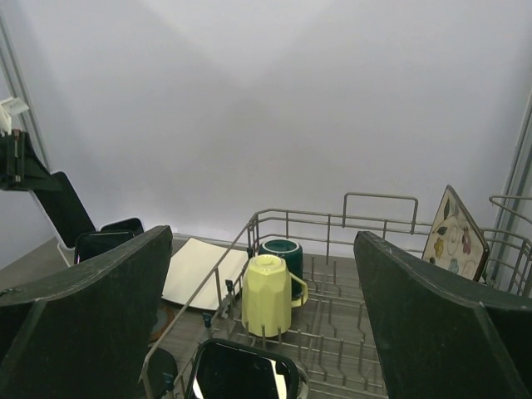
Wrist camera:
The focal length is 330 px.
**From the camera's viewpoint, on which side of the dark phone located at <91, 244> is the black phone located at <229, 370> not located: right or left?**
left

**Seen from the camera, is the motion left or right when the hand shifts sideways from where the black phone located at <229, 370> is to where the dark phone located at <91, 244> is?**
left

